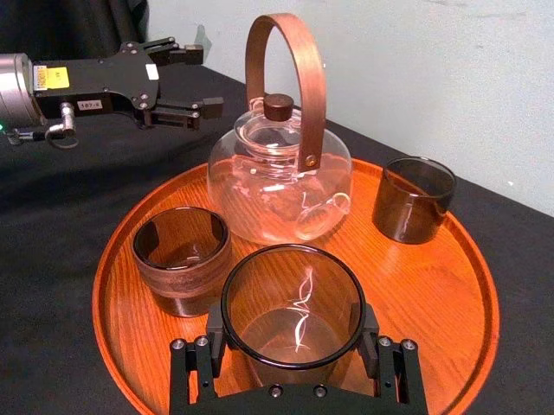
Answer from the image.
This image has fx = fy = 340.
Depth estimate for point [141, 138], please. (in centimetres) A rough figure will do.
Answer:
The camera is 49 cm from point [141, 138].
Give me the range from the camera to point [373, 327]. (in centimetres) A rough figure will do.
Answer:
16 cm, roughly.
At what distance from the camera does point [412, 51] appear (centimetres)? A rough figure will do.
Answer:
Looks like 41 cm.
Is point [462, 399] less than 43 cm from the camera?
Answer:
Yes
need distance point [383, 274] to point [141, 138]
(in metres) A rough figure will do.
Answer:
Somewhere around 0.39 m.
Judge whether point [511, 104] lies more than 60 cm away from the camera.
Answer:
No
